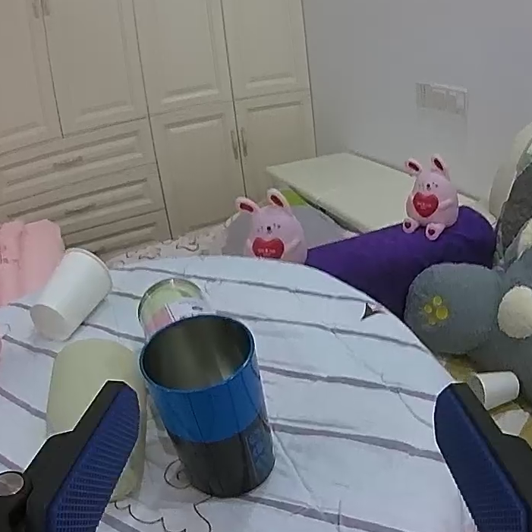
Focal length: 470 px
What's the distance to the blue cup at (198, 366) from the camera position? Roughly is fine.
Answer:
Maybe 0.28 m.
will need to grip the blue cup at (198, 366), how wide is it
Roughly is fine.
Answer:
My estimate is 0.06 m.
